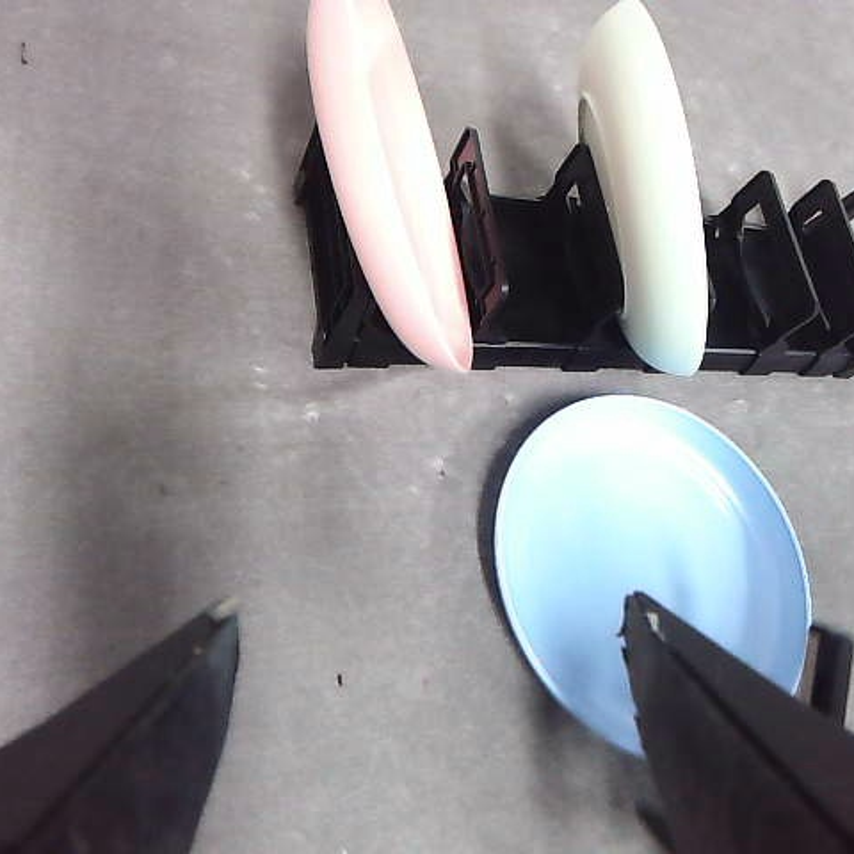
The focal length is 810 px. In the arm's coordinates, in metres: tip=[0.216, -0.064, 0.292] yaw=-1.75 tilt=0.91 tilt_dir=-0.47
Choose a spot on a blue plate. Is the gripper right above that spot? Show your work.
Blue plate: pixel (627, 497)
Spot straight below the gripper: (226, 783)
Error right in the picture ≈ 0.211 m
Error up in the picture ≈ 0.157 m
Picture right, in the arm's axes = (cos(yaw), sin(yaw)) = (cos(-1.75), sin(-1.75)) = (-0.178, -0.984)
Picture up, in the arm's axes = (-sin(yaw), cos(yaw)) = (0.984, -0.178)
Move = error right * picture right + error up * picture up = 0.211 * (-0.178, -0.984) + 0.157 * (0.984, -0.178) = (0.117, -0.236) m
Goal = tip + move = (0.216, -0.064) + (0.117, -0.236) = (0.333, -0.300) m
Distance to move = sqrt(0.117^2 + (-0.236)^2) = 0.263 m
Lined up (within 0.02 m)? 0.263 >= 0.02, so no
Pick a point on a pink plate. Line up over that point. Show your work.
Pink plate: pixel (374, 128)
Spot straight below the gripper: (226, 783)
Error right in the picture ≈ 0.011 m
Error up in the picture ≈ 0.218 m
Picture right, in the arm's axes = (cos(yaw), sin(yaw)) = (cos(-1.75), sin(-1.75)) = (-0.178, -0.984)
Picture up, in the arm's axes = (-sin(yaw), cos(yaw)) = (0.984, -0.178)
Move = error right * picture right + error up * picture up = 0.011 * (-0.178, -0.984) + 0.218 * (0.984, -0.178) = (0.213, -0.050) m
Goal = tip + move = (0.216, -0.064) + (0.213, -0.050) = (0.429, -0.114) m
Distance to move = sqrt(0.213^2 + (-0.050)^2) = 0.219 m
Lined up before moving (within 0.02 m)? 0.219 >= 0.02, so no
